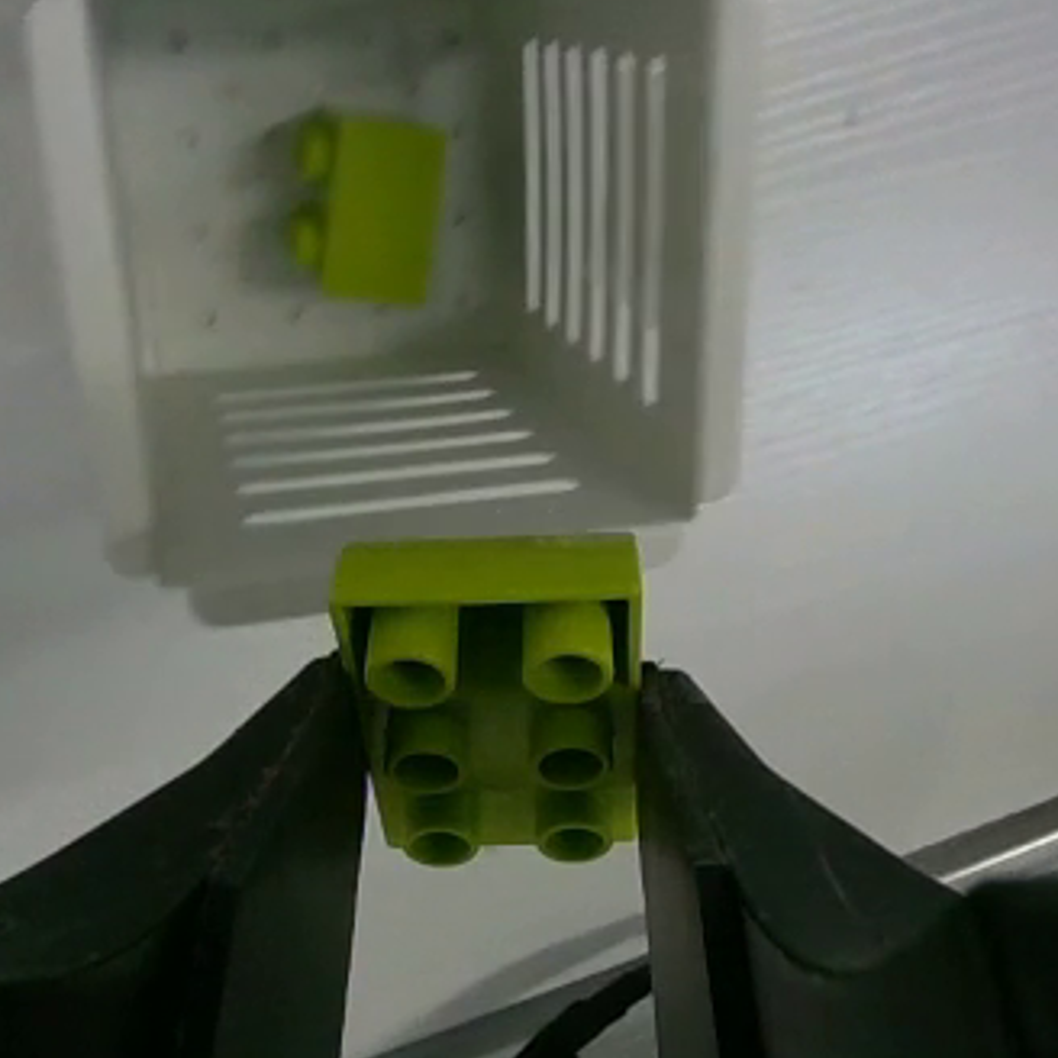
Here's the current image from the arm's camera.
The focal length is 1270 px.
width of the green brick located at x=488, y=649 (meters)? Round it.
0.03 meters
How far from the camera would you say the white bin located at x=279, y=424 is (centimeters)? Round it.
22 centimeters
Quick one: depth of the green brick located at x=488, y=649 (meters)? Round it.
0.14 meters
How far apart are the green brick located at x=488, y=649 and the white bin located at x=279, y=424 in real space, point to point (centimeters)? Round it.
10 centimeters
